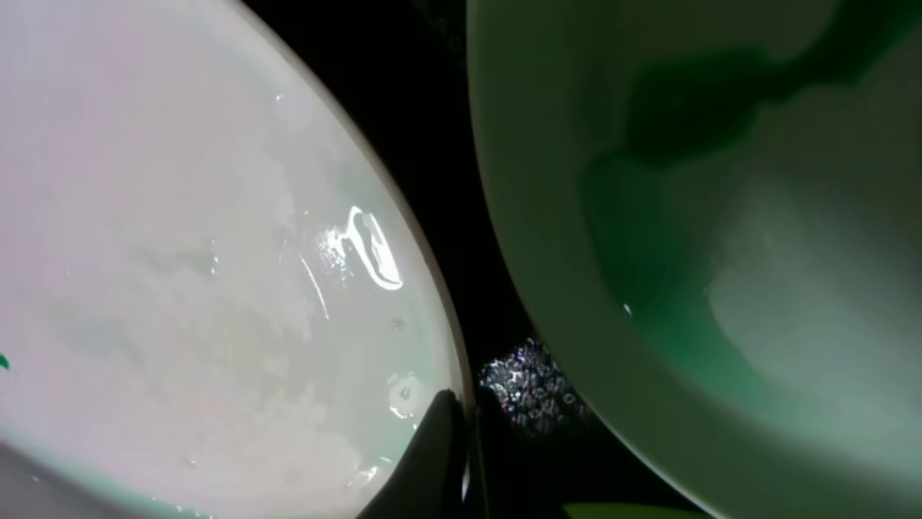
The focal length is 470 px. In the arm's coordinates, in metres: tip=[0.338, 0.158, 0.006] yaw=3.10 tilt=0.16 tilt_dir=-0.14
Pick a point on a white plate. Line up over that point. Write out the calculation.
White plate: at (172, 260)
Where the gripper would land: (467, 378)
Offset right in the picture ≈ -0.067 m
Offset up in the picture ≈ 0.027 m
Picture right, in the arm's axes = (cos(yaw), sin(yaw)) = (cos(3.10), sin(3.10)) = (-0.999, 0.042)
Picture up, in the arm's axes = (-sin(yaw), cos(yaw)) = (-0.042, -0.999)
Move = offset right × picture right + offset up × picture up = -0.067 × (-0.999, 0.042) + 0.027 × (-0.042, -0.999) = (0.066, -0.030) m
Goal = tip + move = (0.338, 0.158) + (0.066, -0.030) = (0.404, 0.128) m
Distance to move = √(0.066² + (-0.030)²) = 0.072 m
Lined up to begin with (within 0.02 m)? 0.072 ≥ 0.02, so no
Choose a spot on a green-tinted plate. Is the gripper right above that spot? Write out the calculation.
Green-tinted plate: at (721, 216)
Where the gripper would land: (467, 378)
Offset right in the picture ≈ 0.043 m
Offset up in the picture ≈ 0.046 m
Picture right, in the arm's axes = (cos(yaw), sin(yaw)) = (cos(3.10), sin(3.10)) = (-0.999, 0.042)
Picture up, in the arm's axes = (-sin(yaw), cos(yaw)) = (-0.042, -0.999)
Move = offset right × picture right + offset up × picture up = 0.043 × (-0.999, 0.042) + 0.046 × (-0.042, -0.999) = (-0.045, -0.044) m
Goal = tip + move = (0.338, 0.158) + (-0.045, -0.044) = (0.293, 0.114) m
Distance to move = √((-0.045)² + (-0.044)²) = 0.063 m
Lined up (within 0.02 m)? 0.063 ≥ 0.02, so no
